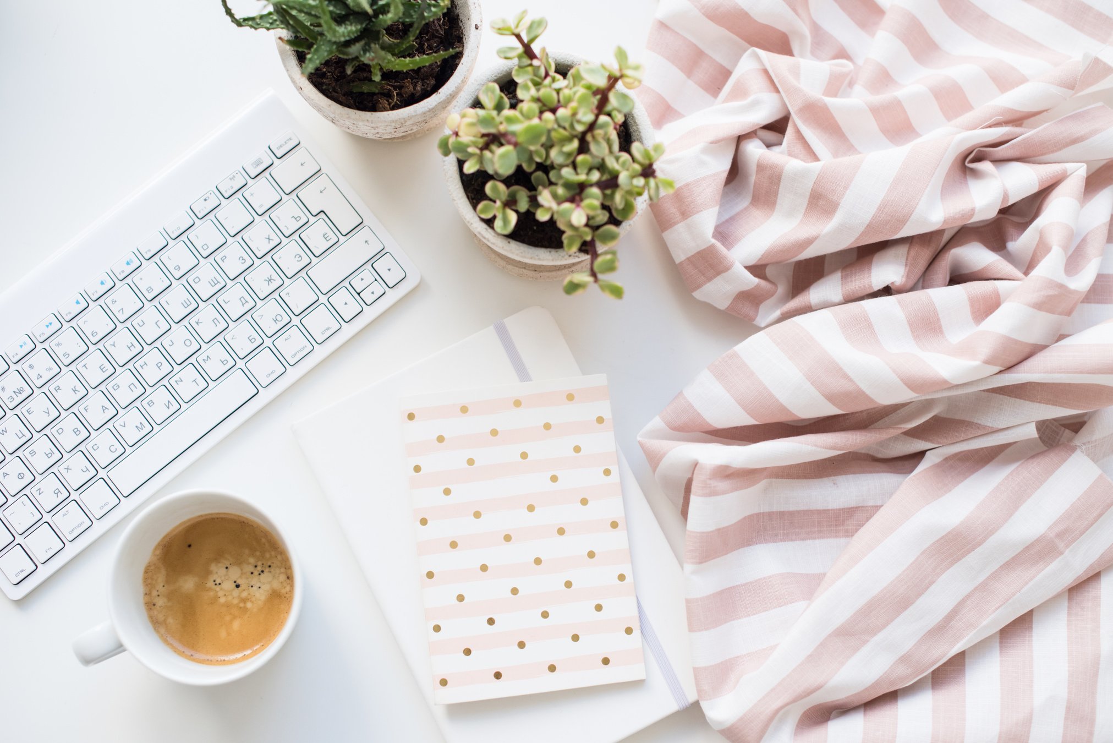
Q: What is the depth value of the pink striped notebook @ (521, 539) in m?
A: 0.561 m.
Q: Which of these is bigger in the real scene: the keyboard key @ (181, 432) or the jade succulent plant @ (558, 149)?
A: The jade succulent plant.
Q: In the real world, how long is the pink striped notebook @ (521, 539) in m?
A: 0.167 m.
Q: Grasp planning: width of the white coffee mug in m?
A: 0.092 m.
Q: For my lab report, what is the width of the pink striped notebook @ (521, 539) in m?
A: 0.113 m.
